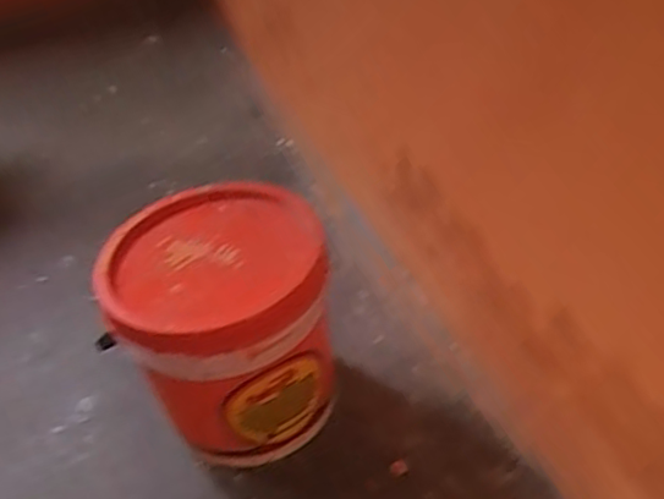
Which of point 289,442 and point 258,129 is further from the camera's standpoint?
point 258,129

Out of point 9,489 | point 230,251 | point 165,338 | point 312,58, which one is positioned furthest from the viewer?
point 312,58

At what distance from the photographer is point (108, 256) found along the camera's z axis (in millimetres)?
608

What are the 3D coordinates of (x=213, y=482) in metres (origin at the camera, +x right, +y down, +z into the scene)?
(-0.108, 0.212, 0.658)

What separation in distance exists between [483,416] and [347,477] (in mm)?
141

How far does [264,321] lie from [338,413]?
0.178 meters

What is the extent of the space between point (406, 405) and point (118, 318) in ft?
0.938

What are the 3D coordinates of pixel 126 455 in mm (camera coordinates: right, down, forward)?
(-198, 199, 700)

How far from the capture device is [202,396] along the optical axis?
599 mm

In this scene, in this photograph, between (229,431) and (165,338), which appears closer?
(165,338)

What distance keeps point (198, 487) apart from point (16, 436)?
215 mm

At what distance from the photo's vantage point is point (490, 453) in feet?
2.135

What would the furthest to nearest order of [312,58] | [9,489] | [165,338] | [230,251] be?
[312,58] > [9,489] > [230,251] > [165,338]

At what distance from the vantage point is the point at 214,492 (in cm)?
65.2

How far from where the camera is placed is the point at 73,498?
2.220 ft

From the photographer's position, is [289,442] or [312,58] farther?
[312,58]

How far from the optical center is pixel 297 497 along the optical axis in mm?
643

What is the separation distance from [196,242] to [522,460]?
345 millimetres

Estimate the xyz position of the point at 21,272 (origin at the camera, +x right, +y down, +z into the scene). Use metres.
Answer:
(-0.398, 0.029, 0.929)

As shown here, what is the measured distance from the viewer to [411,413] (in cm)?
68.8

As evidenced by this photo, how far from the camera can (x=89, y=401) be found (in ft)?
2.473

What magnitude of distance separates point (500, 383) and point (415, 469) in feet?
0.369

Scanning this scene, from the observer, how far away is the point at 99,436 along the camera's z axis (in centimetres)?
71.8
